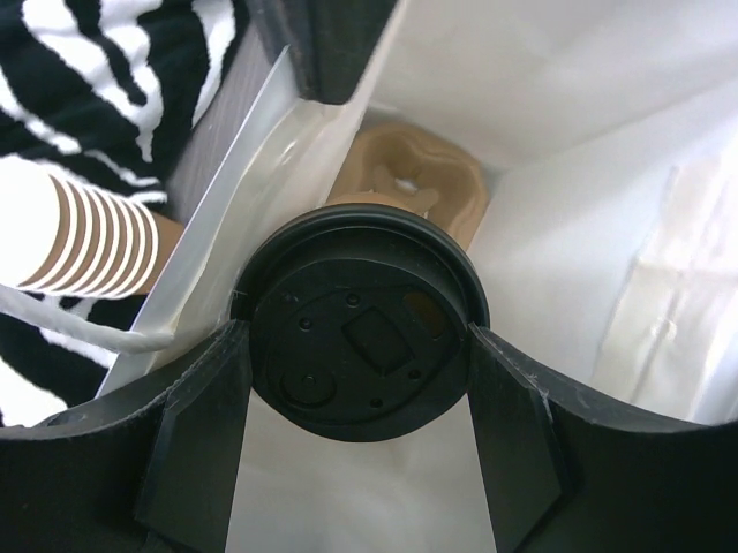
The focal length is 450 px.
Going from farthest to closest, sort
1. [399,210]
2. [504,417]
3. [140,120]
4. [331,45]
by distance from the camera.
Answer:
[140,120] → [399,210] → [504,417] → [331,45]

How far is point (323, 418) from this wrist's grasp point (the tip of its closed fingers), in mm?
33

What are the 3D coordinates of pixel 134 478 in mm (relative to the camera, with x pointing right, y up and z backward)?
(-38, -32, -71)

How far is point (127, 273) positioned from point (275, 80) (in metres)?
0.321

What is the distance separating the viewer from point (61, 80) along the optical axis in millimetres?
362

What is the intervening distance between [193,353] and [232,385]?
0.049 ft

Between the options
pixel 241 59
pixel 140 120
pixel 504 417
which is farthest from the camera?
pixel 241 59

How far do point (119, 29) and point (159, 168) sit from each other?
0.434 ft

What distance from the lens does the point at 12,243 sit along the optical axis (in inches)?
11.77

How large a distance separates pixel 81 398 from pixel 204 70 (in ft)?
1.095

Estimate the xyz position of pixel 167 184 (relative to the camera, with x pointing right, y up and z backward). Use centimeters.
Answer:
(-22.1, 10.3, -49.3)

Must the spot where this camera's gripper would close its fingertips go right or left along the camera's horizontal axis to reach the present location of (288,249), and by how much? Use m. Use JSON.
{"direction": "left", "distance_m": 0.022}

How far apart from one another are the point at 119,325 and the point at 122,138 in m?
0.179

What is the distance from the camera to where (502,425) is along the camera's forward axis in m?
0.110

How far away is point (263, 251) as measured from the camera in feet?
0.450

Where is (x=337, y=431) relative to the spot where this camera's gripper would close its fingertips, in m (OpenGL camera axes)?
(-0.008, -0.035, -0.007)

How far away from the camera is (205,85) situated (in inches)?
18.11

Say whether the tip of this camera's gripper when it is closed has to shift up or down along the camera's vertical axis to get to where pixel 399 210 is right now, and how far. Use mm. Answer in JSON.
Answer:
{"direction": "up", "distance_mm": 39}

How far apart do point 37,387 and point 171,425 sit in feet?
1.307

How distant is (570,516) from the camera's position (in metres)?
0.075

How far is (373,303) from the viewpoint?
0.137m

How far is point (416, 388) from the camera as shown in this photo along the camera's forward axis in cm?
14.8

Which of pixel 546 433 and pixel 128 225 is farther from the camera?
pixel 128 225

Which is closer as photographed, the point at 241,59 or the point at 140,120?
the point at 140,120

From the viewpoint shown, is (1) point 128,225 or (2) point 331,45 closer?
(2) point 331,45

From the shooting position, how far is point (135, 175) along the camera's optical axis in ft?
1.451

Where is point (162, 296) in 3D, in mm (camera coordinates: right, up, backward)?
(-48, -4, -103)
